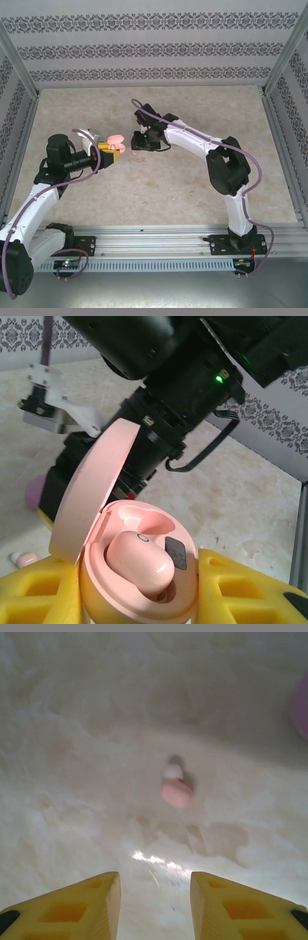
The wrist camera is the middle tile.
Prompt: What depth does the camera see the open pink case @ column 97, row 482 at?
(A) 6.8 cm
(B) 3.7 cm
Response: (A) 6.8 cm

Prompt: which one closer to camera, pixel column 276, row 433 or pixel column 231, row 590?
(A) pixel column 276, row 433
(B) pixel column 231, row 590
Response: (B) pixel column 231, row 590

Prompt: Is the bud @ column 136, row 563 more than 4 cm from where the picture was taken?
(A) No
(B) Yes
Response: (B) Yes

Prompt: Out of pixel column 83, row 427 and pixel column 221, row 534, which is closer in?
(A) pixel column 221, row 534
(B) pixel column 83, row 427
Response: (B) pixel column 83, row 427

Prompt: How far back from the lens is pixel column 122, row 601?
(A) 3.0 cm
(B) 6.5 cm
Response: (B) 6.5 cm

Prompt: What's the length of the vector from the open pink case @ column 97, row 482 to the bud @ column 136, row 563?
(A) 3.9 cm
(B) 2.5 cm
Response: (B) 2.5 cm

